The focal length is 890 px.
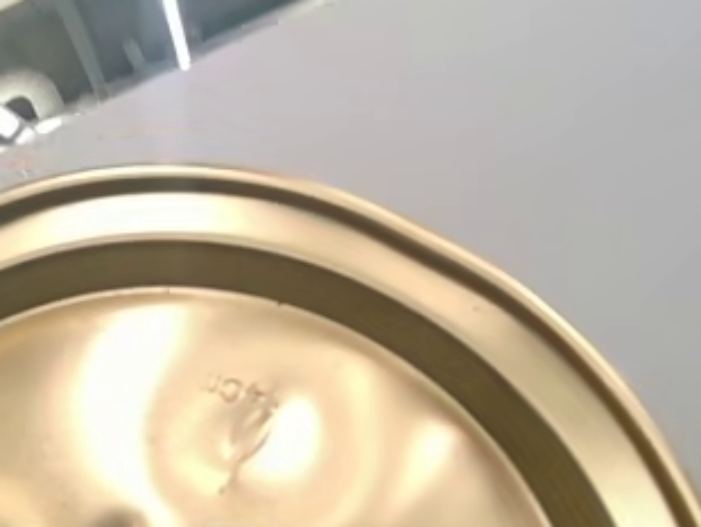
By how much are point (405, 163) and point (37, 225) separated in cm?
20.6

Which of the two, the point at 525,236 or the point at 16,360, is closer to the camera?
the point at 16,360

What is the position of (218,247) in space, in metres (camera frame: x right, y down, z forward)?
(-0.021, -0.002, 0.138)

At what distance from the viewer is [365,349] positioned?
14.1cm

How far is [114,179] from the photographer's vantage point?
0.139m

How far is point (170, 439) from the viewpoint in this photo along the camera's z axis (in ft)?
0.438

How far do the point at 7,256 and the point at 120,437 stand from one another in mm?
34

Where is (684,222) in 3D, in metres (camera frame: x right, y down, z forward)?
(0.110, -0.013, 0.316)

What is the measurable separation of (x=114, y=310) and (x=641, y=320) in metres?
0.210

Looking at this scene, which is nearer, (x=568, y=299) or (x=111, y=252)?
(x=111, y=252)

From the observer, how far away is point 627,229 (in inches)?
12.44

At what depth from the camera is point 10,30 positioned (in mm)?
2752

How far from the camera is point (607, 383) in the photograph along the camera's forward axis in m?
0.136

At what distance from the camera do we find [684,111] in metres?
0.332

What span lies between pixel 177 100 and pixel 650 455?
256 millimetres

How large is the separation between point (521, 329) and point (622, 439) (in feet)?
0.071

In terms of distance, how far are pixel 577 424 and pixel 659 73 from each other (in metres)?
0.234

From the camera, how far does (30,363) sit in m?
0.136

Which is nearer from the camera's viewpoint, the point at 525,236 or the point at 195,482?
the point at 195,482

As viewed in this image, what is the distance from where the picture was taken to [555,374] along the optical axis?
13.6 cm

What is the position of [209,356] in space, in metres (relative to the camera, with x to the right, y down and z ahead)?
(-0.023, 0.015, 0.138)
